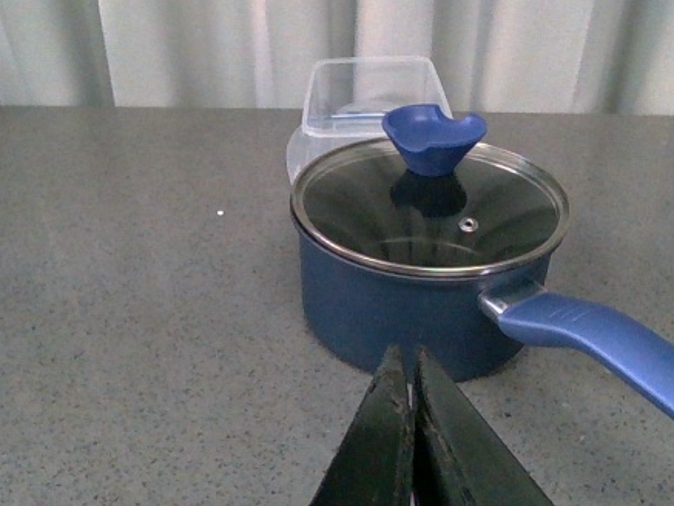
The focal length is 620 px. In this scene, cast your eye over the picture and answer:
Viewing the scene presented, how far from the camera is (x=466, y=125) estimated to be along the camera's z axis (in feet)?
1.128

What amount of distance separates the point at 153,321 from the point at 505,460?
37.0cm

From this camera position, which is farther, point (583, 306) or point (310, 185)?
point (310, 185)

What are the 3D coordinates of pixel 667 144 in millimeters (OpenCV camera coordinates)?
(356, -117, 652)

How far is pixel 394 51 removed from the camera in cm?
70.3

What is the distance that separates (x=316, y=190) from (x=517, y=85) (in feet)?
1.455

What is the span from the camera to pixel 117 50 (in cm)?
72.5

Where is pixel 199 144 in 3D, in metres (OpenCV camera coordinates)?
(-0.149, -0.118, 0.663)

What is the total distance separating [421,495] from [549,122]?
68.7cm

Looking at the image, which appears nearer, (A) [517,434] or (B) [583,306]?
(B) [583,306]

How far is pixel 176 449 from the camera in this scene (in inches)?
12.91

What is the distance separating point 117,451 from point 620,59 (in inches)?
27.52

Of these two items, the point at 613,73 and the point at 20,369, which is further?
the point at 613,73

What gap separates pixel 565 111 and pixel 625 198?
0.213 metres

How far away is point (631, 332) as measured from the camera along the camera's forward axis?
0.256 metres

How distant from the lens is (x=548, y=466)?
1.038 ft

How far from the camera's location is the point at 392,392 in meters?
0.087

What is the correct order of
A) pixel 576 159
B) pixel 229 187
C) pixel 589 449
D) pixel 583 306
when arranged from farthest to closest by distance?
pixel 576 159 → pixel 229 187 → pixel 589 449 → pixel 583 306

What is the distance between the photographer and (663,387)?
23.2cm

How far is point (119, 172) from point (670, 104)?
0.635 metres

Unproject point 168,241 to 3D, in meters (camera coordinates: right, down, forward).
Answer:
(-0.137, -0.010, 0.501)

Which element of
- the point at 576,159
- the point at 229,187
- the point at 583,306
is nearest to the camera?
the point at 583,306

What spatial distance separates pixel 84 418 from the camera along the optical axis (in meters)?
0.346
